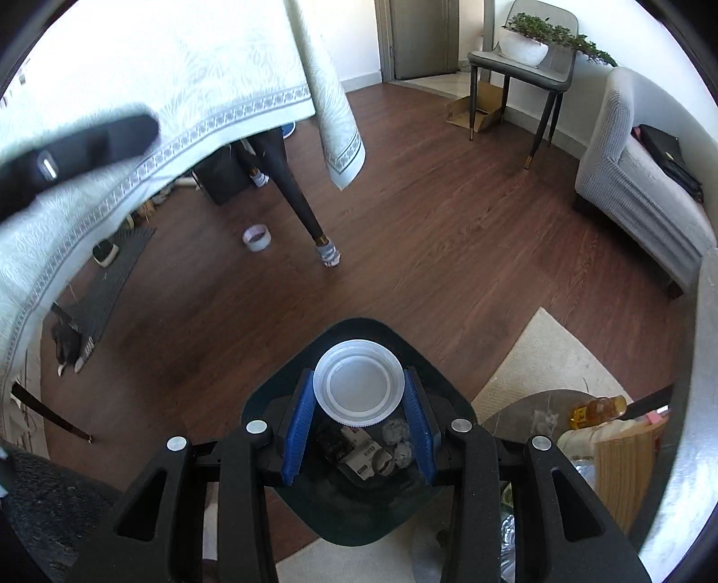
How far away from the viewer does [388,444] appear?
18.89 inches

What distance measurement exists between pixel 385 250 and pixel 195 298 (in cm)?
58.1

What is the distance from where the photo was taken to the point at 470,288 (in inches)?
25.67

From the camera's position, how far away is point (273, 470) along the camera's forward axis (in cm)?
6.4

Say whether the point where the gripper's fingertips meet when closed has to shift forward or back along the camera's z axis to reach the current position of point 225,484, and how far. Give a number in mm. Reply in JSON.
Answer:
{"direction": "back", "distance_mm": 77}

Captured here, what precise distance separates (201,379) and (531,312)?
0.856 m

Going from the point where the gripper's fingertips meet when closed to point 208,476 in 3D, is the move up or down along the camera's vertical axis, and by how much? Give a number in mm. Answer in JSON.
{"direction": "down", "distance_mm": 17}

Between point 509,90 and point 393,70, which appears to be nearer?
point 509,90

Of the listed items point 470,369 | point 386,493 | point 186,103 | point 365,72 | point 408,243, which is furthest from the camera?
point 365,72

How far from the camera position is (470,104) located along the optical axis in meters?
0.900

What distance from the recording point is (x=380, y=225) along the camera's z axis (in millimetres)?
786

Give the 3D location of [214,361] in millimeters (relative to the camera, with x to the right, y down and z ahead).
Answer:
(-365, 151, 623)

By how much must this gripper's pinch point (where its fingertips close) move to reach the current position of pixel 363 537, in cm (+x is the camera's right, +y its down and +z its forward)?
(0.4, 20.7, 7.8)

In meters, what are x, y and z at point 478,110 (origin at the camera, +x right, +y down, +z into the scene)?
(0.674, -1.078, 1.157)

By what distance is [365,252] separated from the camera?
0.740 metres

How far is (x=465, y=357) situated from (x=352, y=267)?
36.5 centimetres

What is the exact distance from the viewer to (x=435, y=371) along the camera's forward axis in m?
0.286

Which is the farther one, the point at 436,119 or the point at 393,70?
the point at 393,70

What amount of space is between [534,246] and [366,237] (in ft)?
1.688

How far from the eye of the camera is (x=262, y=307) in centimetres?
68.6

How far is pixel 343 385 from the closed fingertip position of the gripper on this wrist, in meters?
0.016

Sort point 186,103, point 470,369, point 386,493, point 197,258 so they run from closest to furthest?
point 186,103 → point 386,493 → point 470,369 → point 197,258

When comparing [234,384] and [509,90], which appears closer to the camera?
[234,384]

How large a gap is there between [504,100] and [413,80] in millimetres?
918

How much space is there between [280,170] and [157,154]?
0.860 ft

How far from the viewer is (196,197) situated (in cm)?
101.4

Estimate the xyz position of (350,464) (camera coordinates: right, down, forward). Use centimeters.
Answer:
(-1.5, 31.5, 46.9)
